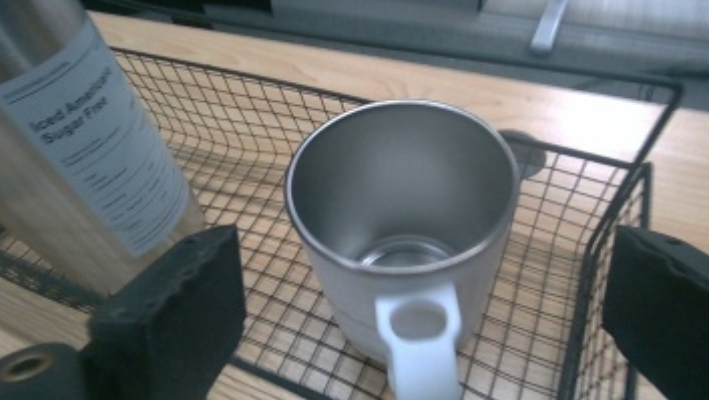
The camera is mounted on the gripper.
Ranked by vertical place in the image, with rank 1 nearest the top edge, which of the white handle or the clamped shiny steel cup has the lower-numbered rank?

the clamped shiny steel cup

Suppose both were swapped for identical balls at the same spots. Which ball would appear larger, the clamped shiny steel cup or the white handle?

the white handle

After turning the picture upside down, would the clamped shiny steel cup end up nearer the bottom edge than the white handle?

yes

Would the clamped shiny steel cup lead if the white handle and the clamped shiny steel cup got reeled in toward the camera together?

no

